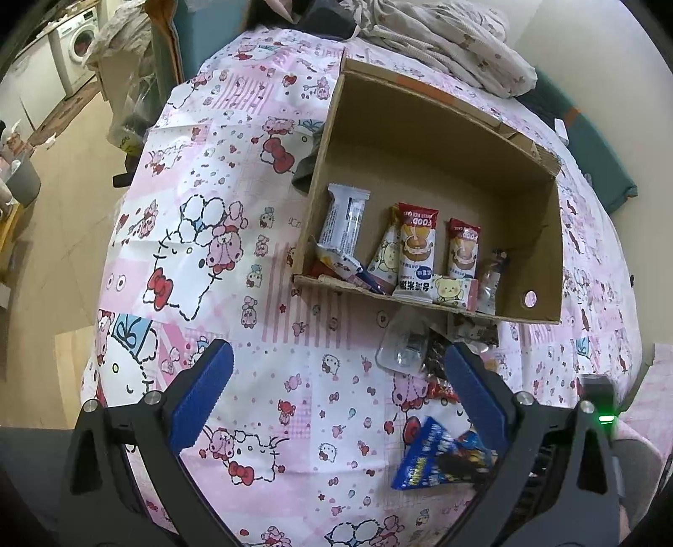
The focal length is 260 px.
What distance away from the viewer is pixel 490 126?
0.342 m

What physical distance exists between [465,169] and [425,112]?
0.109 m

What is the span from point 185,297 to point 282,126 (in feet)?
0.872

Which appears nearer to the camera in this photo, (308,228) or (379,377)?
(308,228)

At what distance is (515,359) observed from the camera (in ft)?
0.889

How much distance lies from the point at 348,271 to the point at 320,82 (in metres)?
0.391

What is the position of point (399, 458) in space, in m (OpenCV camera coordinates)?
(0.059, 0.182, 0.196)

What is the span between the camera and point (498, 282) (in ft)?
0.966

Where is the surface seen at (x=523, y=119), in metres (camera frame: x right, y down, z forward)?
(0.733, -0.592, 0.697)

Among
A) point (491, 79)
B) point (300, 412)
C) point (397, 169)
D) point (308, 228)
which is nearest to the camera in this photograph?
point (308, 228)

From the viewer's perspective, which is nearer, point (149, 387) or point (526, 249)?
point (149, 387)

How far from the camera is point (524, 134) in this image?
595mm

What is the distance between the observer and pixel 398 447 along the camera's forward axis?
0.203m

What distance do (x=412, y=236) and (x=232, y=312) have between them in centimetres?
18.8

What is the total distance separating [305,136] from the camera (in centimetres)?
32.6

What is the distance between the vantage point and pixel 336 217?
9.88 inches

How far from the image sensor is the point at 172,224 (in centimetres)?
23.6

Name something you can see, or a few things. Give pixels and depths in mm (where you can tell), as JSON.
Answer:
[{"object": "open cardboard box", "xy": [542, 236], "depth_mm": 245}, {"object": "pink cartoon tablecloth", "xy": [236, 261], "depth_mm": 241}, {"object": "washing machine", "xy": [80, 45]}, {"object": "grey bin", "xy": [25, 181]}]
